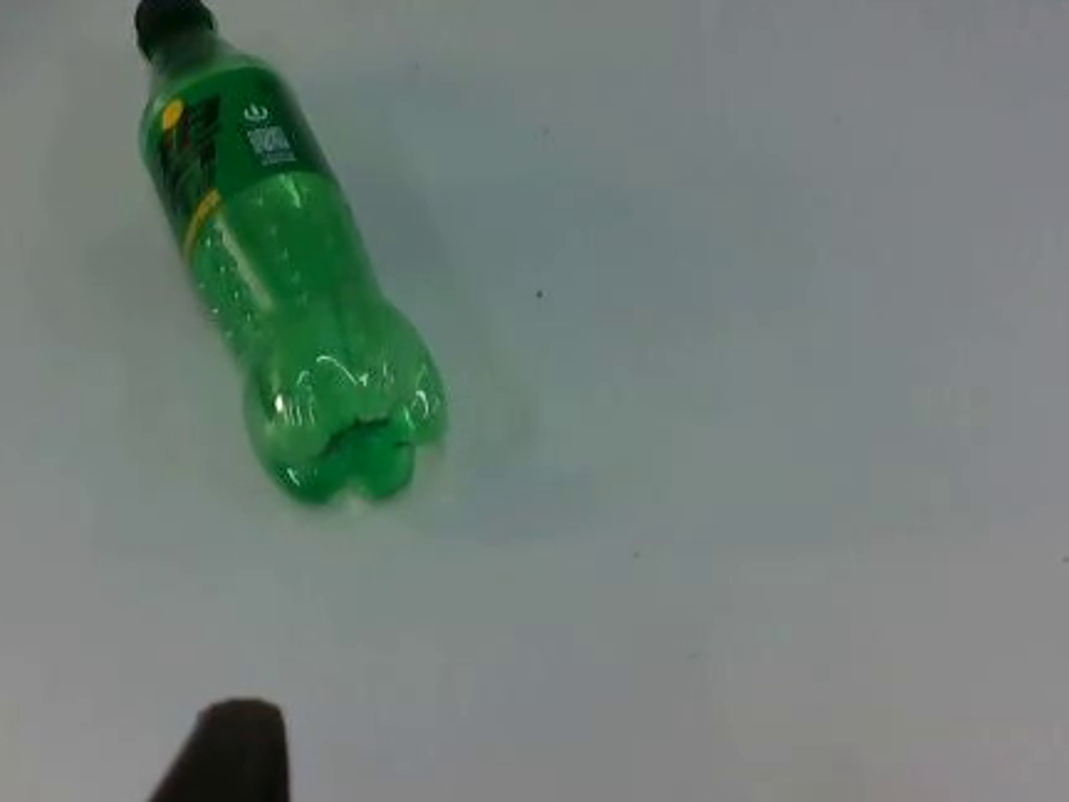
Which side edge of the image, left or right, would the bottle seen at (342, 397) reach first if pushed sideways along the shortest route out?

Left.

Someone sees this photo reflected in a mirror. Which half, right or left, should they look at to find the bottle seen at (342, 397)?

Right.

